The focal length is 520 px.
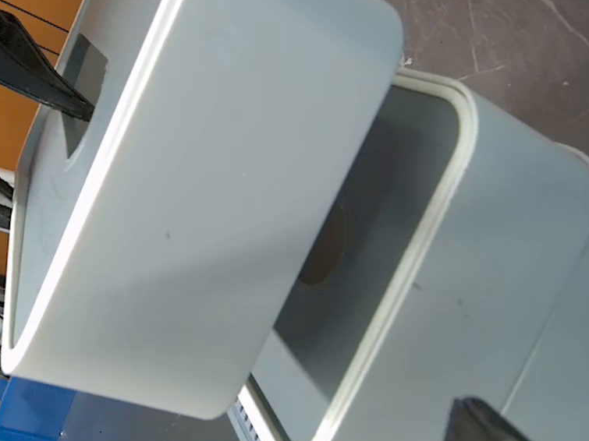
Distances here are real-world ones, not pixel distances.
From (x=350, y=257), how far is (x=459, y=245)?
0.109ft

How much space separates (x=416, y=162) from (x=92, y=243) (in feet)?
0.325

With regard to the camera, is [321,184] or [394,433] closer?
[321,184]

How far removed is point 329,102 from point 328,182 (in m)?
0.019

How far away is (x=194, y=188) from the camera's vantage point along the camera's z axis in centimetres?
12.2

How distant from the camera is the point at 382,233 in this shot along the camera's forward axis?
0.170 m

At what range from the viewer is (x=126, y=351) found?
0.132 m

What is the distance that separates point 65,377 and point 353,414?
82mm

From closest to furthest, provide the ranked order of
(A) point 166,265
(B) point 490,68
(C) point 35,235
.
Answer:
(A) point 166,265
(C) point 35,235
(B) point 490,68

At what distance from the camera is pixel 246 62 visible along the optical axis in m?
0.117

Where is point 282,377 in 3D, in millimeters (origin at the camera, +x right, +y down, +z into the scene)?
(-6, 49, 194)

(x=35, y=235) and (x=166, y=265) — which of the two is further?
(x=35, y=235)

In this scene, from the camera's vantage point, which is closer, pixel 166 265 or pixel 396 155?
pixel 166 265

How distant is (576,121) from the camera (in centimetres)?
33.7

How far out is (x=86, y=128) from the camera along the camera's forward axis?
19.4 cm

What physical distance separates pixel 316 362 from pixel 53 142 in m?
0.137

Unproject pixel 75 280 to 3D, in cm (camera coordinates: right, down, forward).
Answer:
(-5.1, 1.3, 11.7)

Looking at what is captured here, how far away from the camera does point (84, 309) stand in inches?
4.78

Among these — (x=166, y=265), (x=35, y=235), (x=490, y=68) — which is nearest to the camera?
(x=166, y=265)

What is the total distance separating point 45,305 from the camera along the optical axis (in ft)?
0.382

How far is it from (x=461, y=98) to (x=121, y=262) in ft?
0.341

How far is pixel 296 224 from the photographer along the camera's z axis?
5.44 inches

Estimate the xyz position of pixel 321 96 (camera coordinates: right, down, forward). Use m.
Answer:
(0.006, -0.029, 0.128)
